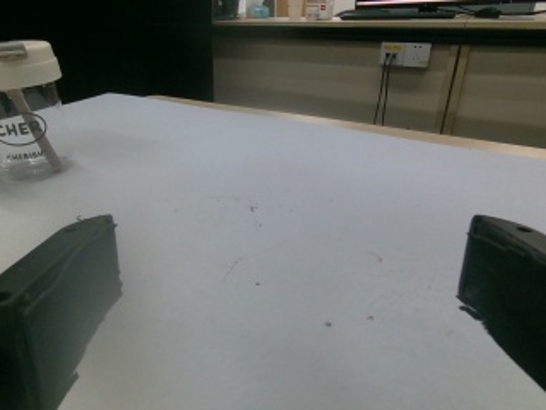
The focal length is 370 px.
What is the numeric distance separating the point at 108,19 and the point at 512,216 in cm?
119.3

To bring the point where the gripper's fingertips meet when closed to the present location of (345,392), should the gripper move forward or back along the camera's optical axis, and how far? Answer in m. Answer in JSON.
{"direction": "forward", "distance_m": 0.039}

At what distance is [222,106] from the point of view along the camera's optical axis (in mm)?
664

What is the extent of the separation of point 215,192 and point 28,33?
888 mm

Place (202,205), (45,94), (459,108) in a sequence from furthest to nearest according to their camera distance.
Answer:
(459,108), (45,94), (202,205)

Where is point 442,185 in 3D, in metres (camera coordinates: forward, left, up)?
(0.315, -0.141, 0.016)

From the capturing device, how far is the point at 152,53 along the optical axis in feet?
4.190

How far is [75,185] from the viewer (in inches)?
12.80

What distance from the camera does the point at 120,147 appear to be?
1.339 ft

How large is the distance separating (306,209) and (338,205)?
0.026m

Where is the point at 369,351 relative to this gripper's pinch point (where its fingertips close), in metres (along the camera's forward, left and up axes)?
(0.057, -0.040, -0.060)

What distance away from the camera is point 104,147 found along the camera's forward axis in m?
0.409

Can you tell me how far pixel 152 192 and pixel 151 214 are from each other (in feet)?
0.126

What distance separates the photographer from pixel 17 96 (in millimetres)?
300

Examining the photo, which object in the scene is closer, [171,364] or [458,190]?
[171,364]

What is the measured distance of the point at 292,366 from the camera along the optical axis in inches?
6.41

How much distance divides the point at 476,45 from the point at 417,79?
213 mm

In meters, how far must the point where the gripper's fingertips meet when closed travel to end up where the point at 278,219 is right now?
0.159

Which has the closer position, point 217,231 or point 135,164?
point 217,231

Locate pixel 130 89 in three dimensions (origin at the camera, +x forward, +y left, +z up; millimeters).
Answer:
(1211, 476, 384)

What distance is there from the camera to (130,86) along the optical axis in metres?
1.208

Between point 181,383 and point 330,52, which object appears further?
point 330,52

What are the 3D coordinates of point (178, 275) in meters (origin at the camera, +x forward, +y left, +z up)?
(0.217, 0.056, -0.042)

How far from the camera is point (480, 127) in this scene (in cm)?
140.3

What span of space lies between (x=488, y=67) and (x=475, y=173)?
121.3cm

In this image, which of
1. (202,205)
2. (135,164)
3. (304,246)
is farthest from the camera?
(135,164)

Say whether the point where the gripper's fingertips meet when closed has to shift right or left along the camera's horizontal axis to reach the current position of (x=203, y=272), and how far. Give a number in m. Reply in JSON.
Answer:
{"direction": "left", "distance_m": 0.045}
